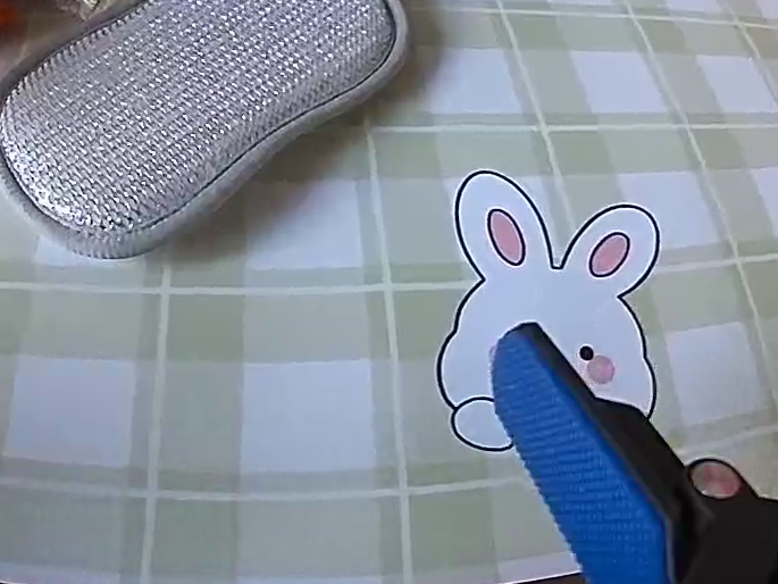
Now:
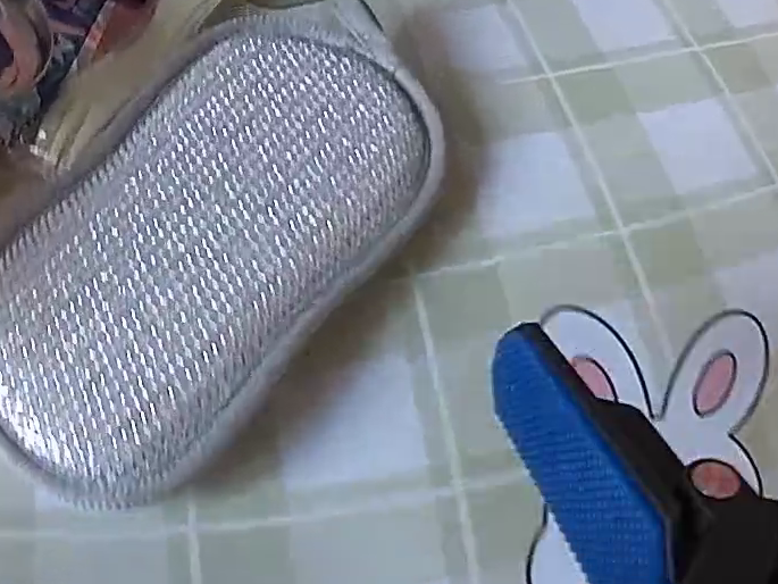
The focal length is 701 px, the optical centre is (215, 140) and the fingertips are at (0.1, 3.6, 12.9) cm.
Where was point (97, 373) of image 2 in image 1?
[107, 150]
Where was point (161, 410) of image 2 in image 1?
[156, 182]
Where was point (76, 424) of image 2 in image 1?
[84, 185]
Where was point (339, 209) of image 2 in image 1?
[317, 62]
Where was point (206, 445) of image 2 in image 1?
[189, 210]
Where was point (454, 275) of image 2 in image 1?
[401, 133]
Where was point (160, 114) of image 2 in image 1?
out of view
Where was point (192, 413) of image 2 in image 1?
[181, 185]
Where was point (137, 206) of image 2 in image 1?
[159, 38]
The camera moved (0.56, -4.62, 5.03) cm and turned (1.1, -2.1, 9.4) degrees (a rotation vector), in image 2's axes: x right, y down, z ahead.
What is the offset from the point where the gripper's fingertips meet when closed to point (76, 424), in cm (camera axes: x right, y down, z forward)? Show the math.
In image 1: (84, 185)
Lens distortion: too large to triangulate
Depth ≈ 16.0 cm
Right of the camera ≈ -3.4 cm
Down from the camera ≈ 7.0 cm
From the fingertips = (right, down, depth) − fingertips = (-3.4, 7.0, 16.0) − (0.1, 3.6, 12.9) = (-3.5, 3.4, 3.1) cm
Between the fingers? no
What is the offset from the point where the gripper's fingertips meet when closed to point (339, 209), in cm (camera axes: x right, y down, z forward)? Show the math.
In image 1: (317, 62)
Lens distortion: small
With the camera's turn undone = (317, 62) rotated by (-1.1, 2.1, -9.4) degrees = (330, 57)
Shift in y = 57 − 209 = -152 px
Pixels from centre = 57 − 140 = -83 px
Depth = (focal length × move down − pixels from centre × move ahead) ÷ shift = (701 × (-4.62) − (-83) × 5.03) ÷ (-152) = (-3238.62 − (-417.49)) ÷ (-152) = -2821.13 ÷ (-152) = 18.6 cm
Right of the camera = (x − centre x) × depth ÷ focal length = (339 − 215) × 18.6 ÷ 701 = 3.3 cm
Down from the camera = (y − centre y) × depth ÷ focal length = (209 − 140) × 18.6 ÷ 701 = 1.8 cm
From the fingertips = (right, down, depth) − fingertips = (3.3, 1.8, 18.6) − (0.1, 3.6, 12.9) = (3.2, -1.8, 5.7) cm
Between the fingers? no
